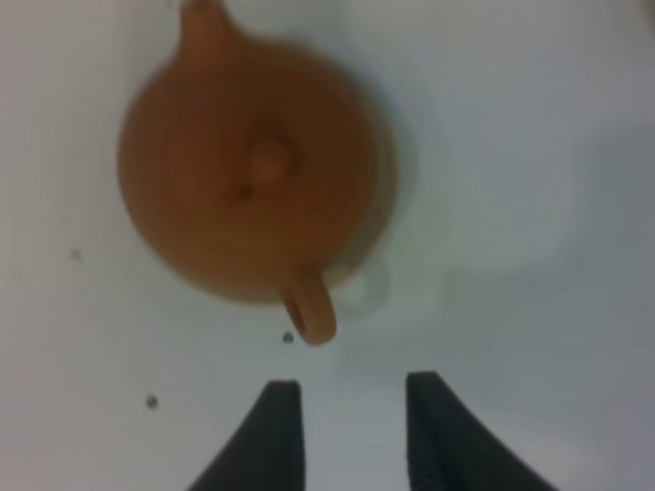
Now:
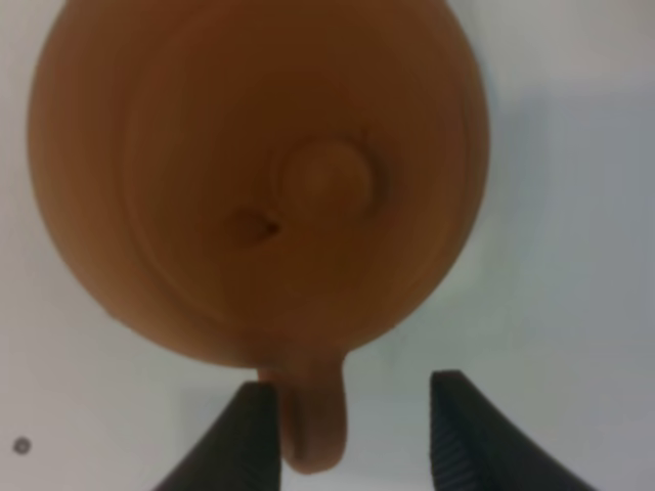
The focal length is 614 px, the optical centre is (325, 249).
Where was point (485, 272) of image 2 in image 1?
[430, 222]
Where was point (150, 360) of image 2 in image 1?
[216, 331]
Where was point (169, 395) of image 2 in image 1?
[233, 353]
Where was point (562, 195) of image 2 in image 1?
[469, 157]
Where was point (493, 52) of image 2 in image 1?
[389, 76]
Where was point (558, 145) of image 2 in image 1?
[454, 124]
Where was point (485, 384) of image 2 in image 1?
[455, 303]
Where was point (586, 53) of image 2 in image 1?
[455, 59]
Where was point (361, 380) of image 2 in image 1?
[363, 317]
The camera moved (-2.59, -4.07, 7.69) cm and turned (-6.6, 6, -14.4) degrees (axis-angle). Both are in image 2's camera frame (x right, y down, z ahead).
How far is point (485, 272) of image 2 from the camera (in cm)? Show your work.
Same point in image 1: (430, 222)
Lens distortion: small
Corrected for the turn = (430, 222) rotated by (6.6, -6, 14.4) degrees = (378, 171)
Disparity in x = 378 - 485 = -107 px
Pixels from centre = 378 - 325 = 53 px
Depth = (focal length × move right - pixels from centre × move ahead) / disparity = (614 × (-2.59) - 53 × 7.69) / (-107) = (-1590.26 - 407.57) / (-107) = -1997.83 / (-107) = 18.7 cm
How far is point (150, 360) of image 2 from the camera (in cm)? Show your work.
Same point in image 1: (216, 331)
Lens distortion: small
Corrected for the turn = (216, 331) rotated by (6.6, -6, 14.4) degrees = (141, 223)
Disparity in y = 223 - 360 = -137 px
Pixels from centre = 223 - 249 = -26 px
Depth = (focal length × move down - pixels from centre × move ahead) / disparity = (614 × (-4.07) - (-26) × 7.69) / (-137) = (-2498.98 - (-199.94)) / (-137) = -2299.04 / (-137) = 16.8 cm
